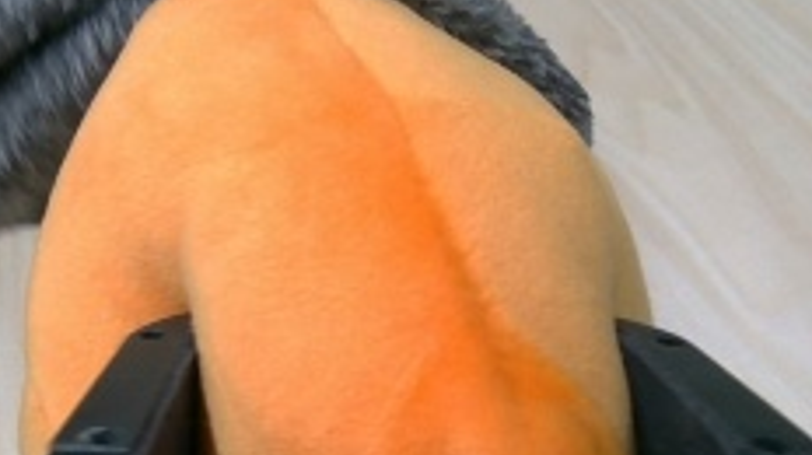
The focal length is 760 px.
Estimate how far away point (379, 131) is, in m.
0.09
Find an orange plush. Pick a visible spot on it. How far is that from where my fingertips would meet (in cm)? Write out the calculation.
Where the fingertips would meet: pixel (385, 359), depth ~ 11.2 cm
Orange plush: pixel (372, 285), depth ~ 7.9 cm
Ahead = object depth - fingertip depth = 7.9 - 11.2 = -3.3 cm
Right of the fingertips ~ -0.4 cm
Down from the fingertips ~ -1.0 cm
Straight-line distance = sqrt(ahead**2 + right**2 + down**2) = sqrt((-3.3)**2 + (-0.4)**2 + (-1.0)**2) = 3.5 cm
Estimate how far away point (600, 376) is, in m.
0.08
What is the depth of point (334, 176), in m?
0.08
